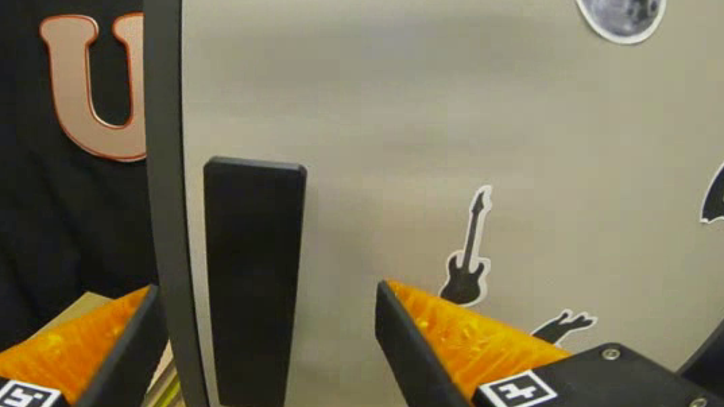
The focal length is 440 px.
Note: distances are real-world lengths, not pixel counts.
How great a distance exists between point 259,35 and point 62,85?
0.74 meters

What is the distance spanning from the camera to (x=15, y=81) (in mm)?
671

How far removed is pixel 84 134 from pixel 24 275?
0.46 m

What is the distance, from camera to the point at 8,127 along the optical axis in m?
0.70

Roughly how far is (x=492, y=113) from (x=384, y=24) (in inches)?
2.53

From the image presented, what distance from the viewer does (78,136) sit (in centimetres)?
71.7

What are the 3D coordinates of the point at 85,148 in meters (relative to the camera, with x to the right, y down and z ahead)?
(-0.529, -0.101, 0.729)

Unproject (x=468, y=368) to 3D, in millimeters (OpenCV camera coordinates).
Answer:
(31, 53, 111)

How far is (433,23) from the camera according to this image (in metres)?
0.17

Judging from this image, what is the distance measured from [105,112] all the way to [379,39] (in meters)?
0.71

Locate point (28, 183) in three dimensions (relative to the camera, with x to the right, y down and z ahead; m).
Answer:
(-0.713, -0.010, 0.767)

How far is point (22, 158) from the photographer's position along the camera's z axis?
2.432 ft

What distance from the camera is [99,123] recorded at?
0.70m

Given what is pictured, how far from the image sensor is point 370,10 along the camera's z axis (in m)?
0.16

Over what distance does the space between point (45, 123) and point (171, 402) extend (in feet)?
2.17

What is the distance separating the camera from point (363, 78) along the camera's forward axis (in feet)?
0.58

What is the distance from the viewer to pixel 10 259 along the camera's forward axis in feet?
2.57
